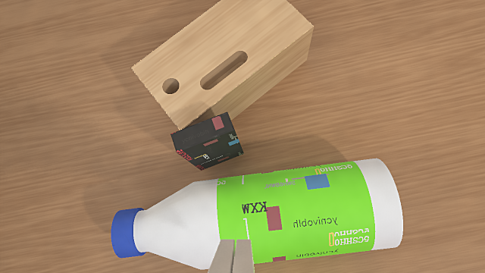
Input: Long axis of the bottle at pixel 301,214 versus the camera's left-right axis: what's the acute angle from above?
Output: 7°.
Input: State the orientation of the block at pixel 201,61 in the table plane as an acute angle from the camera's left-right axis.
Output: 39°.
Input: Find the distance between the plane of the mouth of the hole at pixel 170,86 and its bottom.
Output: 1.9 centimeters.
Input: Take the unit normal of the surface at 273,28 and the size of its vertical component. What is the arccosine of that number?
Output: 0°.
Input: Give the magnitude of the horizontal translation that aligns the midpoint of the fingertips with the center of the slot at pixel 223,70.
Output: 11.4 centimeters.
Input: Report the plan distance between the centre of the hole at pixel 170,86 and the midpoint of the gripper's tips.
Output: 11.4 centimeters.
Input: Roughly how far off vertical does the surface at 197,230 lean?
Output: 82°.
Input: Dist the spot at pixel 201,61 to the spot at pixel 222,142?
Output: 5.9 centimeters.
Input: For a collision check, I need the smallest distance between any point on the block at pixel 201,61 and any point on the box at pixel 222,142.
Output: 0.7 centimeters.
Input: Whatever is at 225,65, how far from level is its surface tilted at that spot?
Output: 89°.
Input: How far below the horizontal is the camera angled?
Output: 74°.
